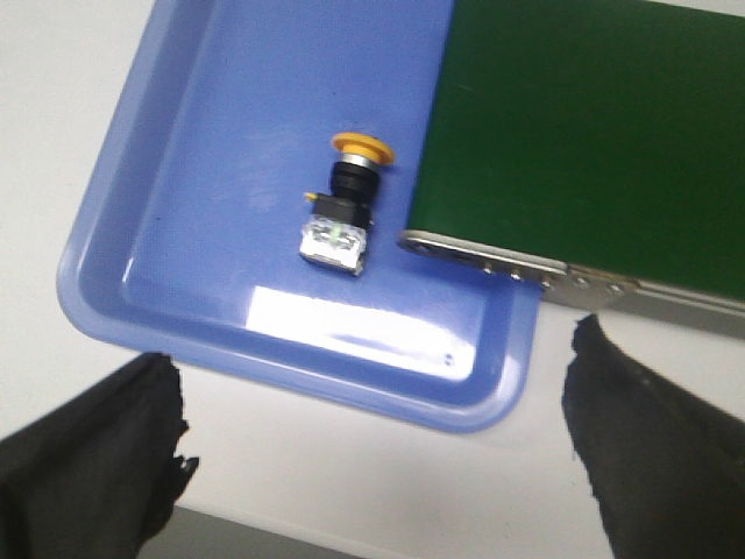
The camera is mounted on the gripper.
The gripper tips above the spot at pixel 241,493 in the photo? yes
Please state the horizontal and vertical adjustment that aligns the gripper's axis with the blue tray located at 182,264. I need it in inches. left 4.4 inches and down 2.2 inches
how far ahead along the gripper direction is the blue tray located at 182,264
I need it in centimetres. about 22.9 centimetres
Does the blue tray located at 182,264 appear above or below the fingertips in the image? above
